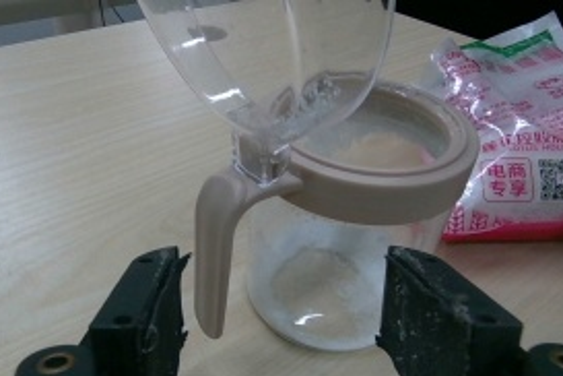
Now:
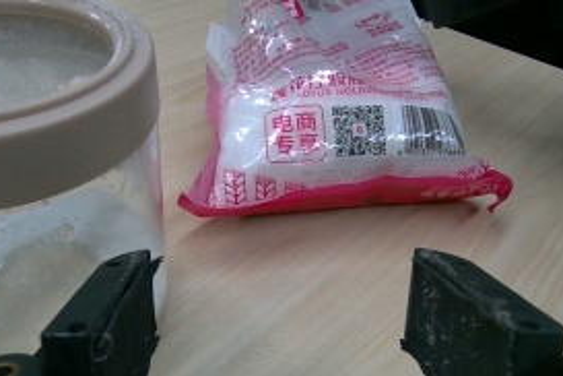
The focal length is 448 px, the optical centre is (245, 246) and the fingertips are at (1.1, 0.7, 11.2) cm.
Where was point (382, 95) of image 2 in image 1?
out of view
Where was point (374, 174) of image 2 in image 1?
out of view
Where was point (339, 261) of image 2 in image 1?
[536, 283]
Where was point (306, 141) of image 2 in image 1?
[516, 186]
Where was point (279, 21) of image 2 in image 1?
[482, 87]
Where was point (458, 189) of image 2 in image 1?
out of view
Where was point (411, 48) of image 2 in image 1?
out of view
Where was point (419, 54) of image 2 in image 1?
out of view
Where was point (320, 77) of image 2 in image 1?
[527, 135]
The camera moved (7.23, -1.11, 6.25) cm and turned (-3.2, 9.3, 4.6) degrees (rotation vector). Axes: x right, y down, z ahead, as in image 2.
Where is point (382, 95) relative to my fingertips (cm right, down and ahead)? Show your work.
Match in image 1: out of view, so can't triangulate
Estimated depth ≈ 18.6 cm
Right of the camera = (x - centre x) * depth / focal length = (382 - 245) * 18.6 / 448 = 5.7 cm
Down from the camera = (y - centre y) * depth / focal length = (95 - 246) * 18.6 / 448 = -6.3 cm
Offset = (right, down, depth) - fingertips = (5.7, -6.3, 18.6) - (1.1, 0.7, 11.2) = (4.6, -7.0, 7.4) cm
Between the fingers? no
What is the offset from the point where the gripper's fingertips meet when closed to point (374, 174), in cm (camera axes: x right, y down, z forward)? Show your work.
Match in image 1: out of view, so can't triangulate
Estimated depth ≈ 18.6 cm
Right of the camera = (x - centre x) * depth / focal length = (374 - 245) * 18.6 / 448 = 5.4 cm
Down from the camera = (y - centre y) * depth / focal length = (174 - 246) * 18.6 / 448 = -3.0 cm
Offset = (right, down, depth) - fingertips = (5.4, -3.0, 18.6) - (1.1, 0.7, 11.2) = (4.3, -3.7, 7.4) cm
Between the fingers? no
